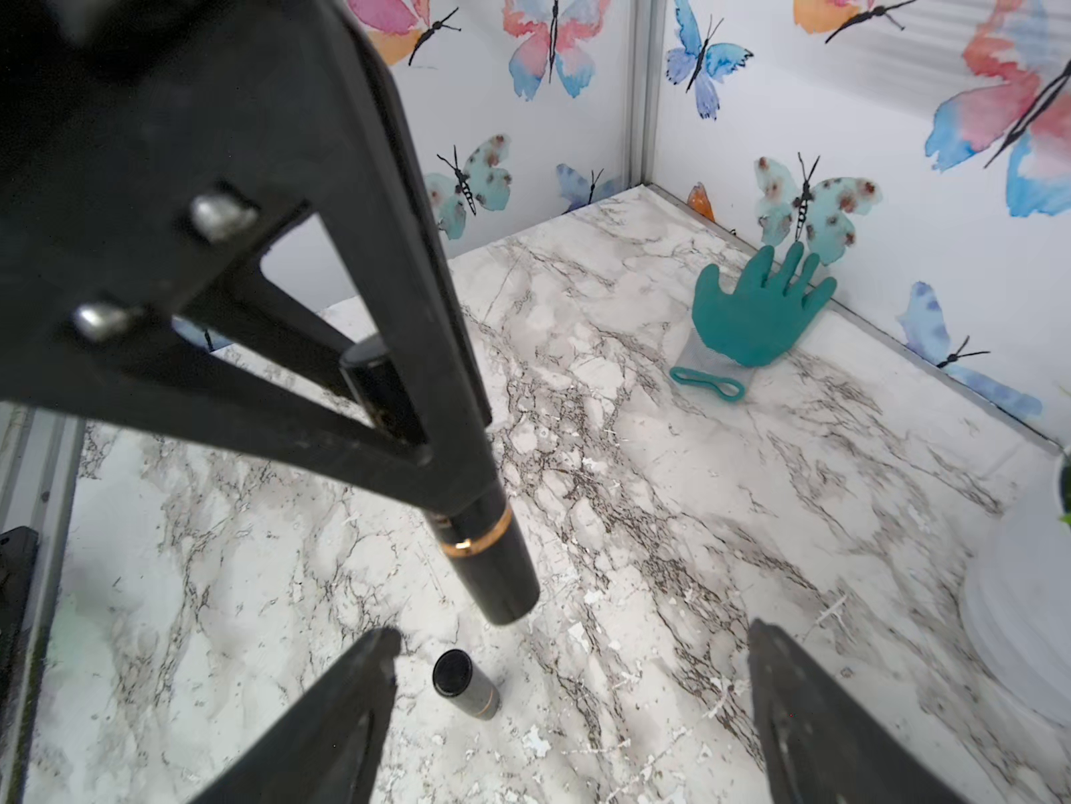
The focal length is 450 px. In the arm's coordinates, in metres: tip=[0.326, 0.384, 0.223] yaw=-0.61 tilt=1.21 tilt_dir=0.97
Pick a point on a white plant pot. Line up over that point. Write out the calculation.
White plant pot: pixel (1060, 627)
Spot straight below the gripper: (577, 771)
Error right in the image ≈ 0.224 m
Error up in the image ≈ 0.042 m
Image right, in the arm's axes = (cos(yaw), sin(yaw)) = (cos(-0.61), sin(-0.61)) = (0.820, -0.573)
Image up, in the arm's axes = (-sin(yaw), cos(yaw)) = (0.573, 0.820)
Move = error right × image right + error up × image up = 0.224 × (0.820, -0.573) + 0.042 × (0.573, 0.820) = (0.208, -0.094) m
Goal = tip + move = (0.326, 0.384) + (0.208, -0.094) = (0.534, 0.290) m
Distance to move = √(0.208² + (-0.094)²) = 0.228 m
Already lined up (within 0.02 m)? 0.228 ≥ 0.02, so no
